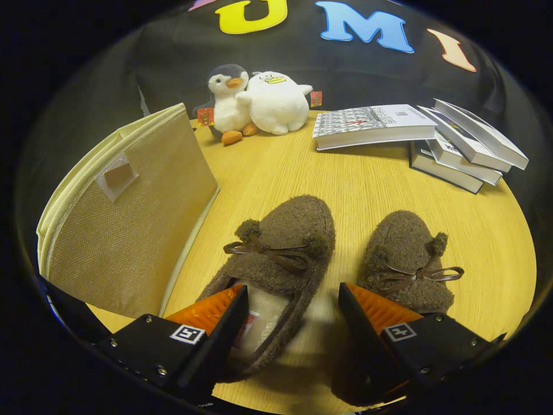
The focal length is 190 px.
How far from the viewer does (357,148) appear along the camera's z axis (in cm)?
34.5

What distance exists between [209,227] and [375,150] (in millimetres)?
351

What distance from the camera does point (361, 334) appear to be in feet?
0.248

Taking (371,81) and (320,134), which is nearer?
(320,134)

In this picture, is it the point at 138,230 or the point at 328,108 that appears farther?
the point at 328,108

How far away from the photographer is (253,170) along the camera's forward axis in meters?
0.353

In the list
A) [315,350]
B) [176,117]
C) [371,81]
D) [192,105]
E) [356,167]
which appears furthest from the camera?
[192,105]

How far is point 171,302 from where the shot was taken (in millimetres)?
193

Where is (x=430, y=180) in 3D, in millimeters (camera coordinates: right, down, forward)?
(277, -62, 259)

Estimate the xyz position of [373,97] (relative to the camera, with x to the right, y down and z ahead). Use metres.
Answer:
(0.347, -0.483, 0.522)

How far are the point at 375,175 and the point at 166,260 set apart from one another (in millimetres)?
350

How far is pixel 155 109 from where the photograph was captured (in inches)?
27.26

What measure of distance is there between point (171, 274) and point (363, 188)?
315mm

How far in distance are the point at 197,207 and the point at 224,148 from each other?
0.237 metres

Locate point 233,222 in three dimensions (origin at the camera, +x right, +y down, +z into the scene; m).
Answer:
(-0.064, 0.024, 0.274)

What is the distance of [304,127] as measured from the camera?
44.7 cm

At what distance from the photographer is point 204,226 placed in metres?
0.276

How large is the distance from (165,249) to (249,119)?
38.1 cm

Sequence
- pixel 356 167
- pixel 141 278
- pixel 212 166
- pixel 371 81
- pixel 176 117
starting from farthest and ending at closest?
pixel 371 81 > pixel 212 166 > pixel 356 167 > pixel 176 117 > pixel 141 278

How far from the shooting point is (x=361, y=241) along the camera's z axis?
217 millimetres

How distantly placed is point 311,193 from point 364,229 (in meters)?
0.101

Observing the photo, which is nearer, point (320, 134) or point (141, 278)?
point (141, 278)

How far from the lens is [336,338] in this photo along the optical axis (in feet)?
0.461
